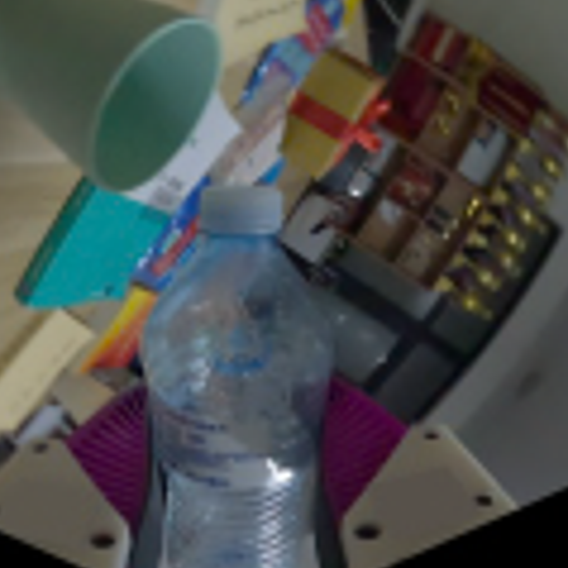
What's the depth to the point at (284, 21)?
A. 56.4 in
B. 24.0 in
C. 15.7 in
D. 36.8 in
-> C.
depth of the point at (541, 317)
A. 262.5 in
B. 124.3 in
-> B.
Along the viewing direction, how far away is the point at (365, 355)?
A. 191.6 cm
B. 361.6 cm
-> B.
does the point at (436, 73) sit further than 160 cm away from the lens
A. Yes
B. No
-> A.
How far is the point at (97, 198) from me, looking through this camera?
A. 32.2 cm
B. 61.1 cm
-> A.
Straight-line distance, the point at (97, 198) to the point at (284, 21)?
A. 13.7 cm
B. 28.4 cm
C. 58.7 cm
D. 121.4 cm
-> B.
